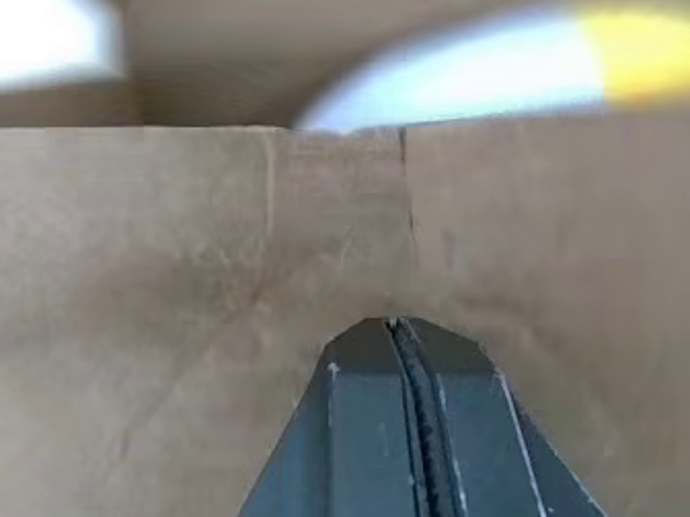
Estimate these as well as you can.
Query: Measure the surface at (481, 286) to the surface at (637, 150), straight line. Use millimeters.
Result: approx. 24 millimeters
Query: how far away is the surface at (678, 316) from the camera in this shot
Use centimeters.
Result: approx. 9.5 centimeters
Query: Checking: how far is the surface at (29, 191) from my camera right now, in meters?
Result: approx. 0.103 meters
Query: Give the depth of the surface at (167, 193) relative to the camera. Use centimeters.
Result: approx. 10.1 centimeters
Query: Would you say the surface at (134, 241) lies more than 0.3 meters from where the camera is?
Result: no
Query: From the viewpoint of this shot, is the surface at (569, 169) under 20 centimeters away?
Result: yes
